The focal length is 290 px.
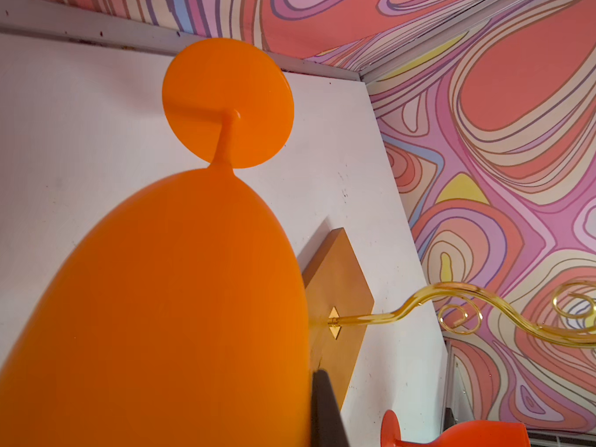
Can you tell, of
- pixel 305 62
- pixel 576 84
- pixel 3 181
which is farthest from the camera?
pixel 576 84

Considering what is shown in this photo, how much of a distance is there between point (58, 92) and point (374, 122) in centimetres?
63.0

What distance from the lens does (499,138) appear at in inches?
26.28

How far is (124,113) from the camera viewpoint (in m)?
0.210

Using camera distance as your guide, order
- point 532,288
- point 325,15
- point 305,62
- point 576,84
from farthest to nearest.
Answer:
1. point 532,288
2. point 576,84
3. point 305,62
4. point 325,15

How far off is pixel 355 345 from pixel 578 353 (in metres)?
0.714

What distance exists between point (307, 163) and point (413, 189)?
0.481 metres

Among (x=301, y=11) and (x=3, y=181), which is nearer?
(x=3, y=181)

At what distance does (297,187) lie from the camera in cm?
37.2

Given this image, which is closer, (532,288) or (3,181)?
(3,181)

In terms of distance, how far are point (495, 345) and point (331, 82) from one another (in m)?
0.772

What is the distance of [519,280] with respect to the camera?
2.386 ft

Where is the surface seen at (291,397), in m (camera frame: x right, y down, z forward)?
(-0.001, 0.035, 0.064)

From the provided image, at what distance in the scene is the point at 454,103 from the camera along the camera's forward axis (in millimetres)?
689

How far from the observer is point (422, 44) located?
68.0 cm

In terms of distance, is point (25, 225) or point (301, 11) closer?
point (25, 225)

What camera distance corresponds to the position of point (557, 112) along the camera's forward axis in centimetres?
61.2

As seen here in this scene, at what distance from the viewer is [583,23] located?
1.836 ft

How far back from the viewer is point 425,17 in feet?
1.892

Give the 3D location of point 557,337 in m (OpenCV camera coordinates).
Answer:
(0.203, 0.084, 0.230)

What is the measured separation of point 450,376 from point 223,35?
88.0 cm

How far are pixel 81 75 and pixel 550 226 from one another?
862 mm

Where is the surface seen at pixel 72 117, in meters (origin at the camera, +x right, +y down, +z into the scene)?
(-0.140, -0.062, 0.183)
